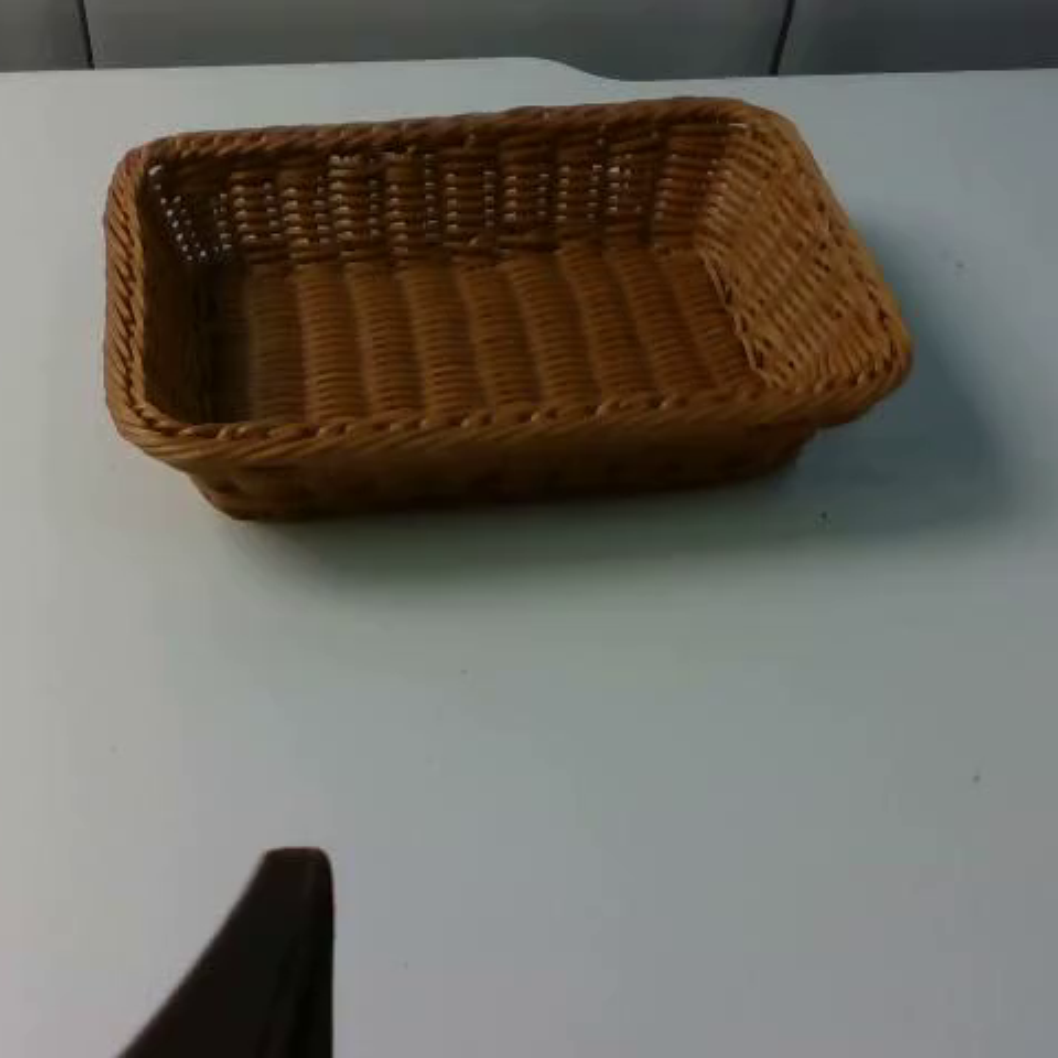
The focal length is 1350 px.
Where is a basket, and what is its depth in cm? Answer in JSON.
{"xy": [490, 307], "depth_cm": 60.4}
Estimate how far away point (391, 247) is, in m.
0.62
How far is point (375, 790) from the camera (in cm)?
45.3
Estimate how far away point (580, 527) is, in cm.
53.1
